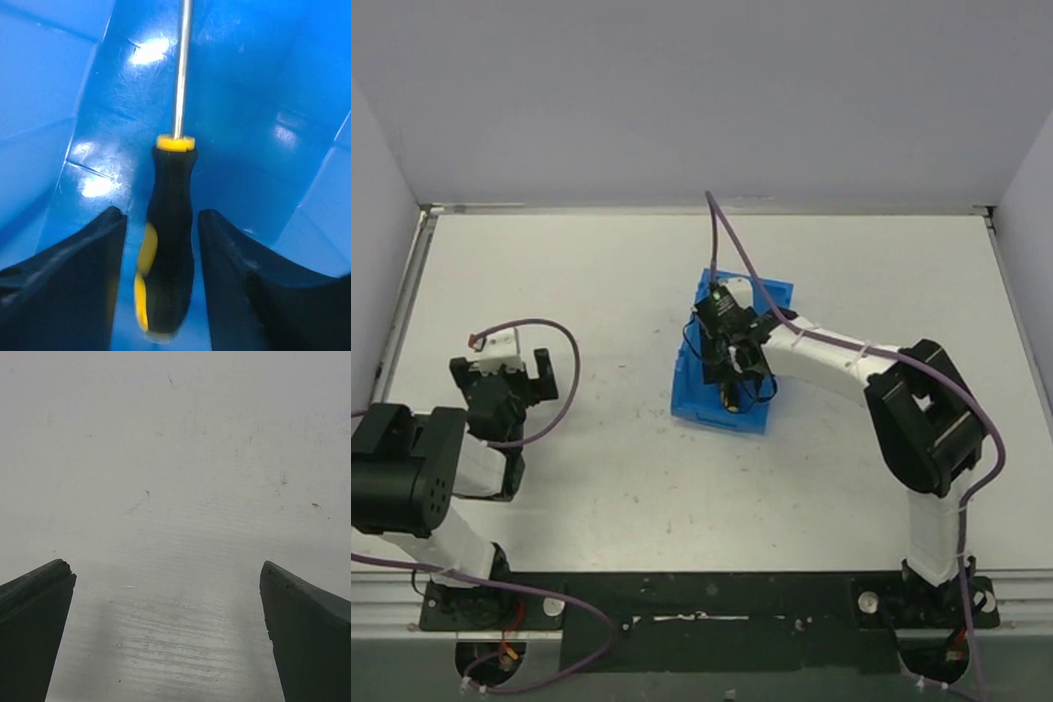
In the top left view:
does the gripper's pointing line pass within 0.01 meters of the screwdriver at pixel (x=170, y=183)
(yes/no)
No
